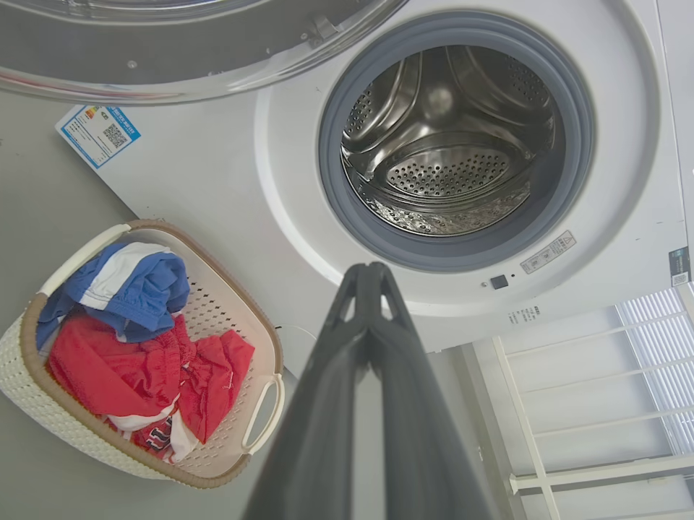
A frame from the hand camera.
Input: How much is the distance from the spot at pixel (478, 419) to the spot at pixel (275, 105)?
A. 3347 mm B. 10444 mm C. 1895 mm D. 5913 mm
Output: C. 1895 mm
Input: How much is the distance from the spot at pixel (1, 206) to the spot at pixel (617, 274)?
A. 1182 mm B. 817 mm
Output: B. 817 mm
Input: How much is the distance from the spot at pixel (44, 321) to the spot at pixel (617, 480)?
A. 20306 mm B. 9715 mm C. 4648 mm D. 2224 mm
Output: D. 2224 mm
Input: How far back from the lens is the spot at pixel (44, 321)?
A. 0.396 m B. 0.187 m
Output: A. 0.396 m
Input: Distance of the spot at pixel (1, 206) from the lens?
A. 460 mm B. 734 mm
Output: A. 460 mm
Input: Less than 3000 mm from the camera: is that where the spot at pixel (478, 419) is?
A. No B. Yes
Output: B. Yes
